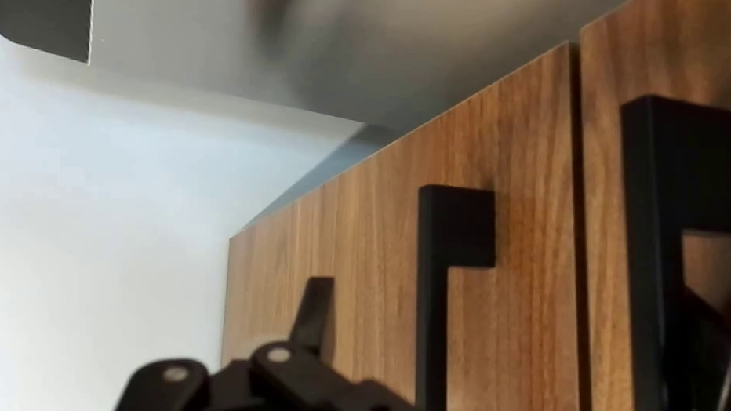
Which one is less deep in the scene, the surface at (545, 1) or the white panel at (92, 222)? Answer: surface at (545, 1)
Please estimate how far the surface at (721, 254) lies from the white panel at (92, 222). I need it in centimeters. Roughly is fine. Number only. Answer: 68
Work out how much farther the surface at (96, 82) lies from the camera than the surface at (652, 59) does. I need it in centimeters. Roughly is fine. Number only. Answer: 54
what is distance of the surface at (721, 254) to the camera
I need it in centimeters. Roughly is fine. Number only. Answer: 15
